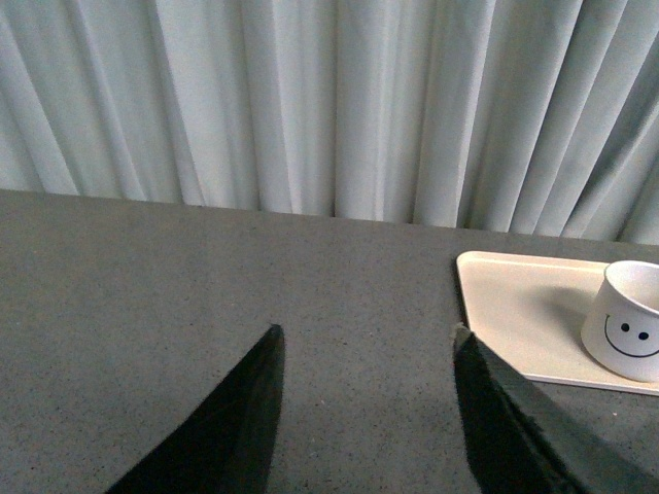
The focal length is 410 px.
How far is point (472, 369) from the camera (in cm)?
8.6
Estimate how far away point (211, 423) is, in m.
0.07
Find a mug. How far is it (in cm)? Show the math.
Position in the image: (621, 326)
Endpoints: (619, 261), (619, 375)
Size in the image = 375 - 261 = 114 px
Real size ≈ 11.3 cm
Depth = focal length * real size / size in the image = 410 * 11.3 / 114 = 40.6 cm
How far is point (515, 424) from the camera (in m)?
0.07
